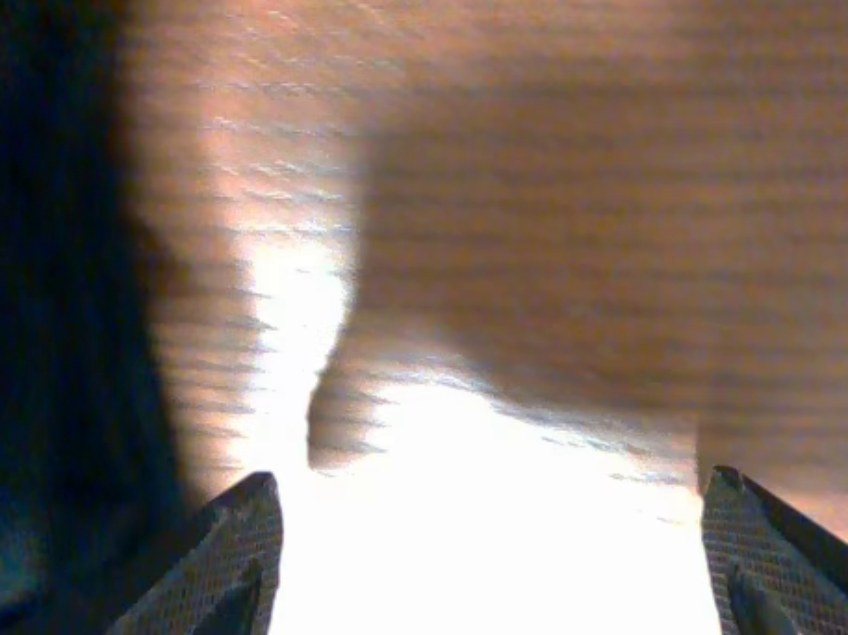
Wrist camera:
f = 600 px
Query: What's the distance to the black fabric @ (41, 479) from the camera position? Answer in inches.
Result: 3.8 inches
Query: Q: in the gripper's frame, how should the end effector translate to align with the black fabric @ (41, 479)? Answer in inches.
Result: 2.8 inches left and 0.2 inches up
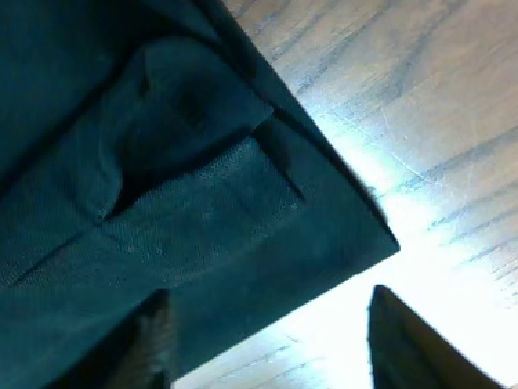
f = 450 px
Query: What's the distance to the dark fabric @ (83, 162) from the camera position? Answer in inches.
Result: 6.0 inches
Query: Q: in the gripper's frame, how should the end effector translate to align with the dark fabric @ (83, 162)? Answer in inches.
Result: 2.5 inches left and 0.3 inches up
